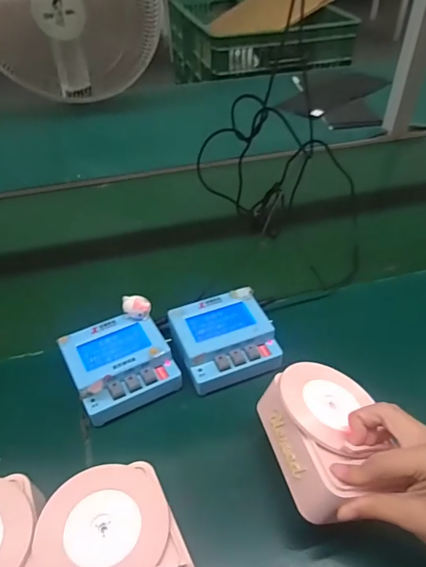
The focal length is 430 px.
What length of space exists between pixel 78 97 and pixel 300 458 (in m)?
1.085

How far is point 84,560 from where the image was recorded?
293mm

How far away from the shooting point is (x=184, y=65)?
1640 millimetres

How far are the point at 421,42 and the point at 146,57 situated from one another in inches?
22.26

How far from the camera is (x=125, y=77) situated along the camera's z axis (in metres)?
1.051

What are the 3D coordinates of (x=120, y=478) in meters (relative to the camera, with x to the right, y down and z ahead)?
(-0.078, 0.165, 0.343)

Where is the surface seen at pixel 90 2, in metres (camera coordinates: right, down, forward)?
(-0.237, -0.540, 0.923)

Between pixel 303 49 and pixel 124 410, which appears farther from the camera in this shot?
pixel 303 49

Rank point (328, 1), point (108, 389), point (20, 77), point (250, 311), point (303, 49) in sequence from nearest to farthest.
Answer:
point (108, 389) → point (250, 311) → point (20, 77) → point (303, 49) → point (328, 1)

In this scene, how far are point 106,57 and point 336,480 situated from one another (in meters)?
1.004

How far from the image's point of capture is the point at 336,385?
0.380m

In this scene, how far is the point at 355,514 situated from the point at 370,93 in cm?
103.9

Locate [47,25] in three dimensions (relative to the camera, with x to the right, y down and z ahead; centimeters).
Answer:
(-32.0, -49.3, 91.7)

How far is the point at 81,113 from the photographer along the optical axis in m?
1.177

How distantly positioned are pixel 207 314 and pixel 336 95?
847 millimetres

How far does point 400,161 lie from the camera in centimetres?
97.3

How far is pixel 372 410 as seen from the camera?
1.043 ft

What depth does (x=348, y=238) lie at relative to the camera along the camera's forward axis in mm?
645

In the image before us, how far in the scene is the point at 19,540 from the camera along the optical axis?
307 mm

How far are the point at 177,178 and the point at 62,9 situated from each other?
1.213ft

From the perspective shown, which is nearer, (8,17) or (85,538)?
(85,538)

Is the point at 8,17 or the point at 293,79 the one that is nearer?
the point at 8,17

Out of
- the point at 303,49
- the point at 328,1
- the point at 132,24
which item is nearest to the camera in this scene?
the point at 132,24
